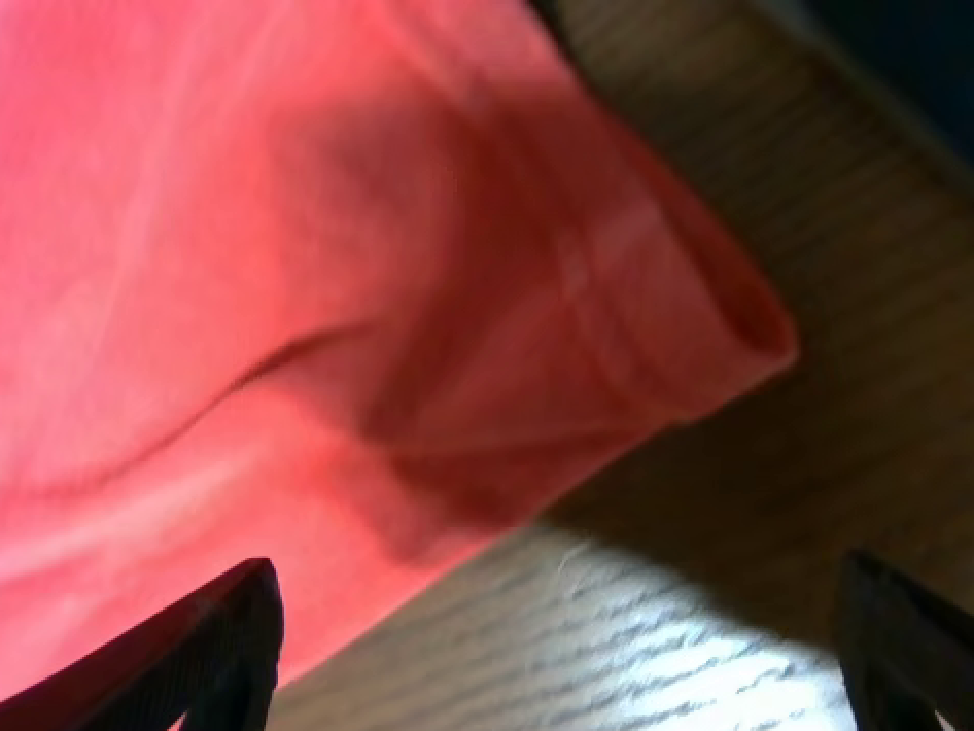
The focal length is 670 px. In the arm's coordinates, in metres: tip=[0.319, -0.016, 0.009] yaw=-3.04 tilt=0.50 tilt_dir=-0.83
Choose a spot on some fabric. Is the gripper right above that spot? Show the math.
Fabric: pixel (322, 289)
Going straight down, the gripper lands at: (591, 564)
Offset right in the picture ~ -0.053 m
Offset up in the picture ~ 0.049 m
Picture right, in the arm's axes = (cos(yaw), sin(yaw)) = (cos(-3.04), sin(-3.04)) = (-0.995, -0.101)
Picture up, in the arm's axes = (-sin(yaw), cos(yaw)) = (0.101, -0.995)
Move = offset right * picture right + offset up * picture up = -0.053 * (-0.995, -0.101) + 0.049 * (0.101, -0.995) = (0.058, -0.043) m
Goal = tip + move = (0.319, -0.016) + (0.058, -0.043) = (0.377, -0.059) m
Length of the move = sqrt(0.058**2 + (-0.043)**2) = 0.072 m
Lined up (within 0.02 m)? 0.072 >= 0.02, so no
